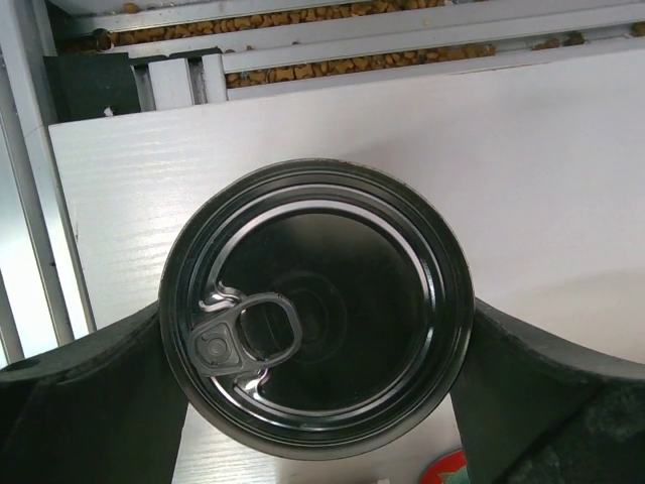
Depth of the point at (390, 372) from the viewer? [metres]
The depth of the point at (390, 372) is 0.110 m.
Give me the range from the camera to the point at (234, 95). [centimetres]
The distance between the lens and the point at (234, 95) is 21.7 cm.
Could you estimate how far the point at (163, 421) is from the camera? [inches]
The point at (163, 421) appears at a camera distance of 4.2 in.
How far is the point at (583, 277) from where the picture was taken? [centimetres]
The point at (583, 277) has a depth from the camera of 22.6 cm.
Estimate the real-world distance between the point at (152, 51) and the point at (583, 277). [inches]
The real-world distance between the point at (152, 51) and the point at (583, 277) is approximately 11.4 in.
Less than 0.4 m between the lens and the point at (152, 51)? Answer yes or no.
yes
